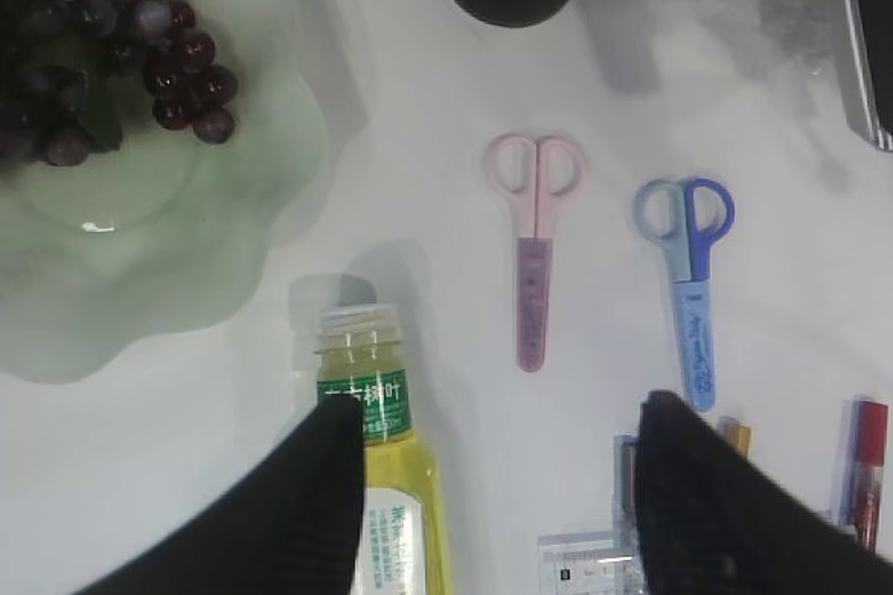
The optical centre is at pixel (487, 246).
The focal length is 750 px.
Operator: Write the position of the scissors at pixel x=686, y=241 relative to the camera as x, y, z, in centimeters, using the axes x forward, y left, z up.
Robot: 40.0, -10.5, 0.3
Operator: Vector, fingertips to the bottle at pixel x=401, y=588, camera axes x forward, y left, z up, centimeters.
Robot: 18.9, 3.8, -10.8
